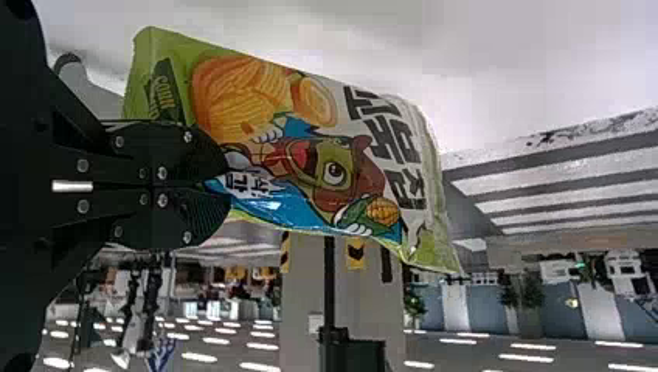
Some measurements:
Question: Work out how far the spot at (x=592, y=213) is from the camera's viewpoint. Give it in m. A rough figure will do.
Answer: About 4.19m.

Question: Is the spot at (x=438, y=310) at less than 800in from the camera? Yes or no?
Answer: Yes.

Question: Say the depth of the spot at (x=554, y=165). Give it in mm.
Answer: About 2616mm.

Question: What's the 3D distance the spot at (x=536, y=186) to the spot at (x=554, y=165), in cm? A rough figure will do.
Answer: About 57cm.

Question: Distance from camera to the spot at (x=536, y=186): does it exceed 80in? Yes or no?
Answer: Yes.

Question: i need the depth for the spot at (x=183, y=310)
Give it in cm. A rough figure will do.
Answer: About 1071cm.

